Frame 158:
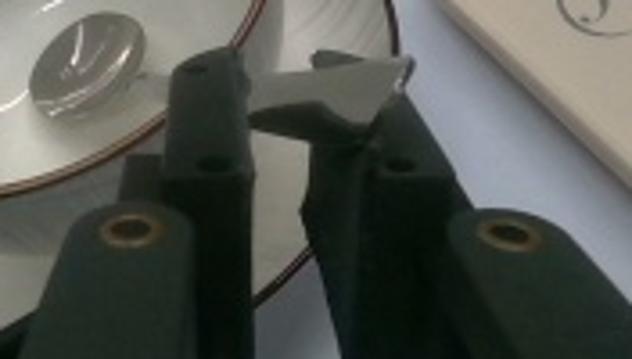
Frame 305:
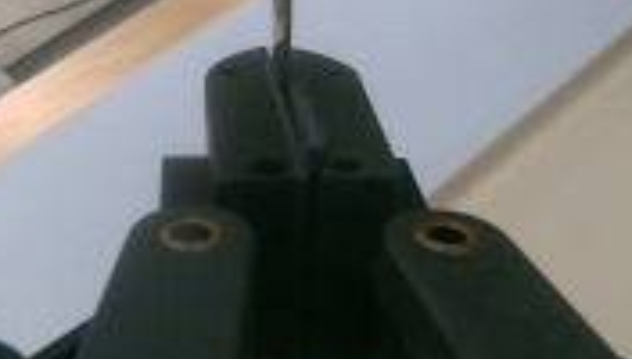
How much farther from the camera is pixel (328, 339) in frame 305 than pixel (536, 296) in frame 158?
2.3 cm.
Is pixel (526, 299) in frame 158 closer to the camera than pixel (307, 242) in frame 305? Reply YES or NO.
YES.
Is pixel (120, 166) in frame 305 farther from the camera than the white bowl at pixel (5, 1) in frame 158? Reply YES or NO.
YES.
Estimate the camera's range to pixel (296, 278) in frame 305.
9.3 cm.
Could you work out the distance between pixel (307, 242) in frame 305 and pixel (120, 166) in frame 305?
33.6 cm.
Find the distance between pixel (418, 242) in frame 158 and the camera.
8.6 cm.
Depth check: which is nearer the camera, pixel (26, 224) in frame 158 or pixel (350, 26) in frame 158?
Pixel (26, 224) in frame 158.
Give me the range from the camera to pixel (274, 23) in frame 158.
17.5 cm.
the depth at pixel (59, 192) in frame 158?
14.4 cm.
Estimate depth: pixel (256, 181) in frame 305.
8.9 cm.
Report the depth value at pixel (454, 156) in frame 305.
36.7 cm.
